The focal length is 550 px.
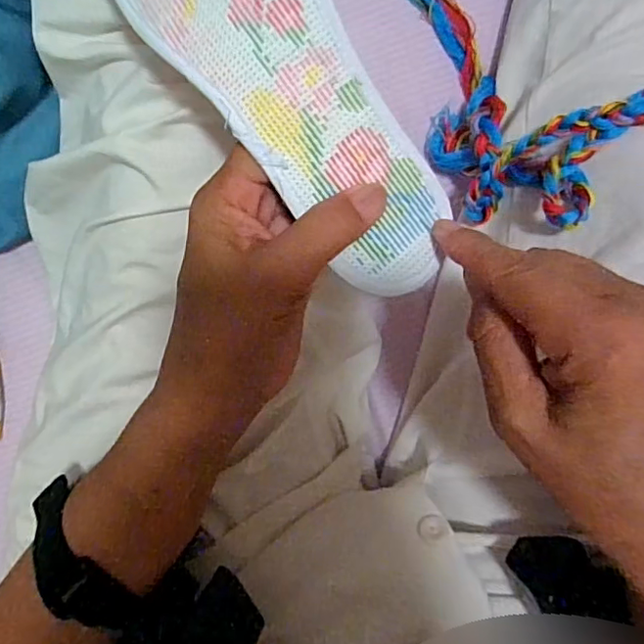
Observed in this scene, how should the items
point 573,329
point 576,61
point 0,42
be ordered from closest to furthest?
point 573,329
point 0,42
point 576,61

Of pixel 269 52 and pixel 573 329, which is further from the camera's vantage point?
pixel 269 52

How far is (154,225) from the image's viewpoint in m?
0.27

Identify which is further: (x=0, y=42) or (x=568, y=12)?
(x=568, y=12)

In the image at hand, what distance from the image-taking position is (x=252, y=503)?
1.041ft

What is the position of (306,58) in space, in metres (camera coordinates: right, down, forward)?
(-0.006, -0.105, 0.206)

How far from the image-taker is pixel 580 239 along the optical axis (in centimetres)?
30.2

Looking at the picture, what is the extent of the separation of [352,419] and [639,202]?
8.01 inches

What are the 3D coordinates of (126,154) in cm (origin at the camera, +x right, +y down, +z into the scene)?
(-9.5, -8.2, 25.5)

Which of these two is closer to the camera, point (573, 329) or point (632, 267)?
point (573, 329)

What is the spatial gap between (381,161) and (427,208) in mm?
29

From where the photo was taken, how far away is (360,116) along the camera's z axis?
0.715 ft

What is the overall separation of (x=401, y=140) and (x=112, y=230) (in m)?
0.15

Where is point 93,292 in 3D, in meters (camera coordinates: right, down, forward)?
(-0.123, -0.017, 0.291)

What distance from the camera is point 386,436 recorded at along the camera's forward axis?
0.40 metres

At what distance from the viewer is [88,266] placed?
0.956 ft

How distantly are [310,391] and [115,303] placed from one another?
12.3cm

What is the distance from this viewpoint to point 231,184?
21.8 centimetres

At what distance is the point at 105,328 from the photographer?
28.8 cm

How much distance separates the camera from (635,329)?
17.7cm

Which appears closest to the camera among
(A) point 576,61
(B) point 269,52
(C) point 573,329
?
(C) point 573,329

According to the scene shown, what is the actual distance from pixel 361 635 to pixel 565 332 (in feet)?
0.65

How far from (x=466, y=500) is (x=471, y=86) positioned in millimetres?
252
